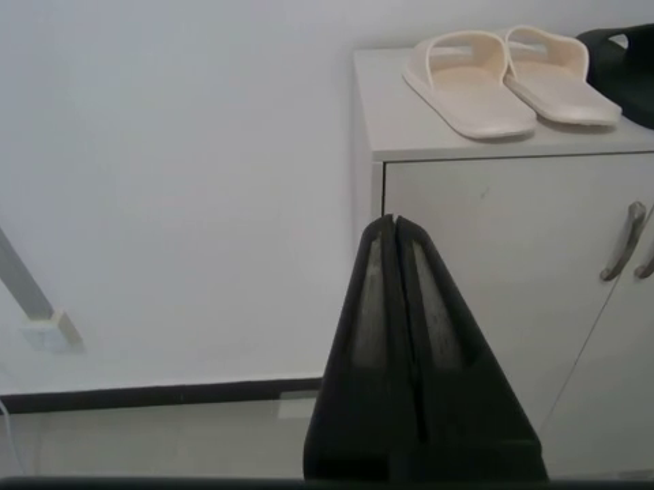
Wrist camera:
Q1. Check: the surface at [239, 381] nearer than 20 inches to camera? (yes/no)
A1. no

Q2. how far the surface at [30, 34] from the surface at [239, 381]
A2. 30.3 inches

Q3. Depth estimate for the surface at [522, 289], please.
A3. 19.1 inches

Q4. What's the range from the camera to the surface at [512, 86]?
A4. 17.5 inches

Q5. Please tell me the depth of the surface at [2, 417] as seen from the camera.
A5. 42.6 inches

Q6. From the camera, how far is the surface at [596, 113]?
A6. 14.7 inches

